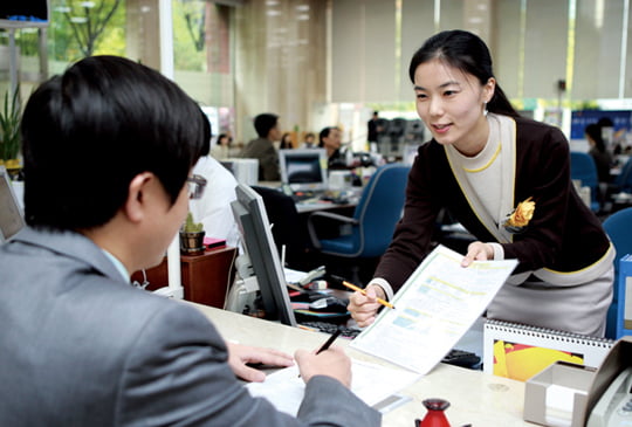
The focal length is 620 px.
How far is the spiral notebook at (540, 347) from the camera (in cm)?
127.6
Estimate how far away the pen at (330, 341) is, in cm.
112.4
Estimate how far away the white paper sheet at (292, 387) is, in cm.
121.0
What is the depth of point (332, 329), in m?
1.732
